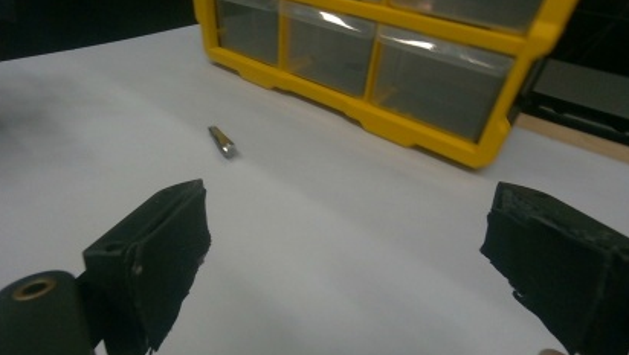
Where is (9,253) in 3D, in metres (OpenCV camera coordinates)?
(-0.192, 0.048, 0.206)

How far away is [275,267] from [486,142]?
207 millimetres

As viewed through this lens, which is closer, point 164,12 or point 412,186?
point 412,186

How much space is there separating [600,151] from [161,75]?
52.7cm

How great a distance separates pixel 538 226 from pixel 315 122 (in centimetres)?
30.0

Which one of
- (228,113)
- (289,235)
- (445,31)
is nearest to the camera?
(289,235)

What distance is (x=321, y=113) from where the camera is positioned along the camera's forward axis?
379 millimetres

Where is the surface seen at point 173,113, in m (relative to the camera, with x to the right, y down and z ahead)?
(-0.153, -0.069, 0.357)

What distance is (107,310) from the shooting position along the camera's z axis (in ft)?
0.203

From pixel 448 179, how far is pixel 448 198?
0.029 meters

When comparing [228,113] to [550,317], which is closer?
[550,317]

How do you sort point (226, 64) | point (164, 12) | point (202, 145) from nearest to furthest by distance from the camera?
1. point (202, 145)
2. point (226, 64)
3. point (164, 12)

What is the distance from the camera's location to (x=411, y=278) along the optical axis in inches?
8.43

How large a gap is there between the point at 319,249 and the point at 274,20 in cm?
27.6

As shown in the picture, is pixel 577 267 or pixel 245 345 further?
pixel 245 345

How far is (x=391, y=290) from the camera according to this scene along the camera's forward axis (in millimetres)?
206

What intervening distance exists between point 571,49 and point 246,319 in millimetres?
1682

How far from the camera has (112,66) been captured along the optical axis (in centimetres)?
44.3

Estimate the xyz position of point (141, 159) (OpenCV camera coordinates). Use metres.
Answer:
(-0.153, -0.016, 0.291)

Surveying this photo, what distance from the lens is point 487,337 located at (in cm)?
18.6

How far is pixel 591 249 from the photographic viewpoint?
0.207 ft

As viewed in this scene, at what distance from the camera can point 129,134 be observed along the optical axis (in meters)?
0.319

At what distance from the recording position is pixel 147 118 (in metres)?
0.346
